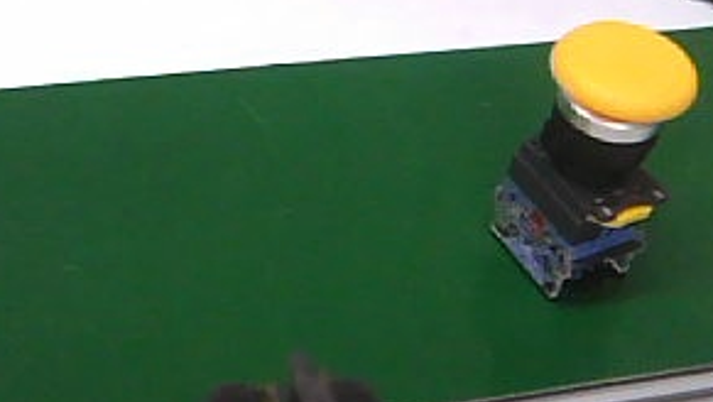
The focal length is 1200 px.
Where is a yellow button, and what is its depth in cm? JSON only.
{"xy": [618, 69], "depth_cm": 30.7}
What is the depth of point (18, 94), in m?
0.40
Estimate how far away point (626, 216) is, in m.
0.33
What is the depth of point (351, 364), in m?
0.33
